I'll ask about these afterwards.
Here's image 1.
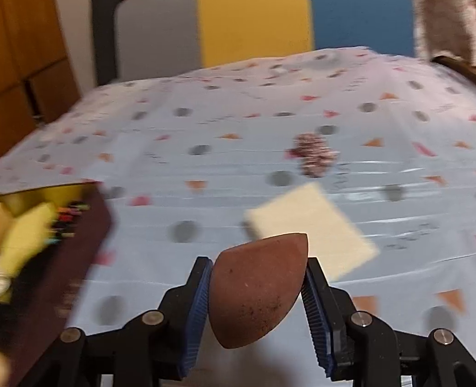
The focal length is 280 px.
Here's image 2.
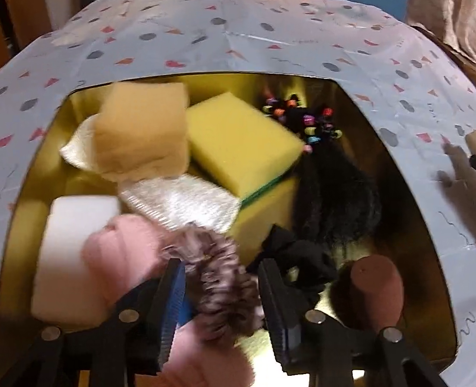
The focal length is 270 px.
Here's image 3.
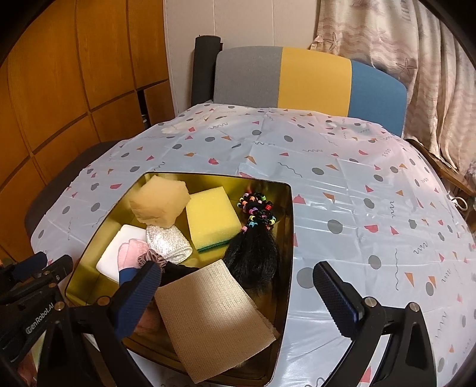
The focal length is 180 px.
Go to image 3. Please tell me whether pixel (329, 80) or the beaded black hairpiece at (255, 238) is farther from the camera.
pixel (329, 80)

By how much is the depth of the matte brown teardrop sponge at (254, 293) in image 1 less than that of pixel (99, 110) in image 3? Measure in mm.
580 millimetres

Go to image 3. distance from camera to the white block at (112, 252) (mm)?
229 millimetres

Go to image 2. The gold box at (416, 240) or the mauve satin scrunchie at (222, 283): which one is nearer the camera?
the mauve satin scrunchie

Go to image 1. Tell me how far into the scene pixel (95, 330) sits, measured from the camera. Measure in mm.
205 millimetres

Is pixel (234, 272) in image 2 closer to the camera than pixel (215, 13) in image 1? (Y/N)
Y

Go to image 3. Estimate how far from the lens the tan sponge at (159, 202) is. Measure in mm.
226 millimetres

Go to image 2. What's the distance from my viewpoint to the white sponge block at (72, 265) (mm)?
144 millimetres

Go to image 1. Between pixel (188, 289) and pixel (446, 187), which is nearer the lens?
pixel (188, 289)

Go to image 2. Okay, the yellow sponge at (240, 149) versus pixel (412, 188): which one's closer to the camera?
the yellow sponge at (240, 149)

